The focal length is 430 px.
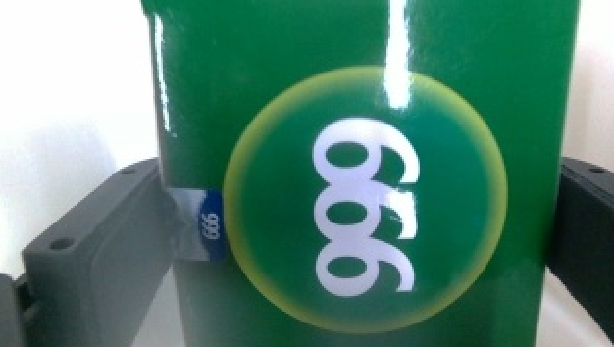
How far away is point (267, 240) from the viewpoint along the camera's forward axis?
0.258 feet

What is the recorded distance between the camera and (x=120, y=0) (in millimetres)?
143

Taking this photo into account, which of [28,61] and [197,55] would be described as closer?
[197,55]

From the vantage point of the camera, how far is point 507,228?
0.077m

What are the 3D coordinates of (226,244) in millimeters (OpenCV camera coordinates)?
(-15, 13, 80)

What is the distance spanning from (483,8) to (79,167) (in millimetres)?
153

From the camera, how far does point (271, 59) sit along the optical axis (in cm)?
6.9

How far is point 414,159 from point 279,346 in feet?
0.149

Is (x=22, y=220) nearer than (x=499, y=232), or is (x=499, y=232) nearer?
(x=499, y=232)

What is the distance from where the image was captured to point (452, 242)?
0.252 ft

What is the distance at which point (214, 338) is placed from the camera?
87 mm

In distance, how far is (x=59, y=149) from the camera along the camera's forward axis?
162 mm

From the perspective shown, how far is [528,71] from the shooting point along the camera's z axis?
0.068 metres

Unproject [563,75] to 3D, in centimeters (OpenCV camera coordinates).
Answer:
(4.3, -1.6, 6.9)

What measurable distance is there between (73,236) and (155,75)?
2.9cm

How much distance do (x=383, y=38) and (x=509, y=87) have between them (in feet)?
0.075

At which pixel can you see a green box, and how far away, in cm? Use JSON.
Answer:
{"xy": [363, 181], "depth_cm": 7.3}
